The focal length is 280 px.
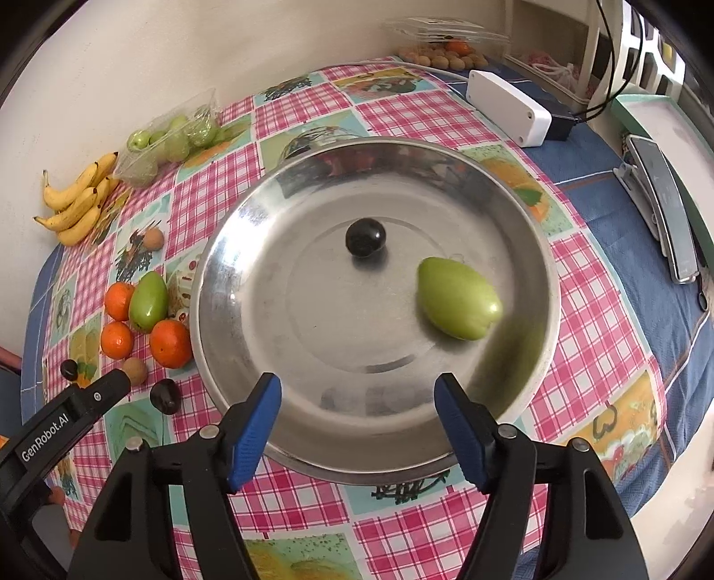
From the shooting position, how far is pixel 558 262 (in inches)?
6.42

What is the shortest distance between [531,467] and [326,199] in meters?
0.218

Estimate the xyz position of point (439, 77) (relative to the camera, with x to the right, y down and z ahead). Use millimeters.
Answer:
(119, -327, 275)

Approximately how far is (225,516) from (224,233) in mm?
186

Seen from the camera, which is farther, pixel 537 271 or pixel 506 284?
pixel 506 284

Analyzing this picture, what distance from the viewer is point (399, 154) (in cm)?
19.0

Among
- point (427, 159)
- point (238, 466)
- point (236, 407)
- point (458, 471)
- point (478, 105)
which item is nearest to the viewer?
point (238, 466)

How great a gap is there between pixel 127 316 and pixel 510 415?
309mm

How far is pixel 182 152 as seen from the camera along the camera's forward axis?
0.928ft

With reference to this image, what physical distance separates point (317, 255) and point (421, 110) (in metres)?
0.219

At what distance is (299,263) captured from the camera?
19.8 cm

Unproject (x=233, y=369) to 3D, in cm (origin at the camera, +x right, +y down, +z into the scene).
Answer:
(-7.7, 3.9, 15.7)

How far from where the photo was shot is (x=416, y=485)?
0.430ft

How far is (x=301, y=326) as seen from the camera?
17.9cm

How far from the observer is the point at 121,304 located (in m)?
0.187

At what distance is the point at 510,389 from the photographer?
0.121m

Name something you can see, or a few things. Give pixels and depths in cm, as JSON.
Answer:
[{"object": "green pear-shaped fruit", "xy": [459, 304], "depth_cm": 14.3}, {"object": "round steel dish", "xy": [250, 214], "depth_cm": 19.3}]

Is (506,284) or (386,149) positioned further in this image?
(386,149)
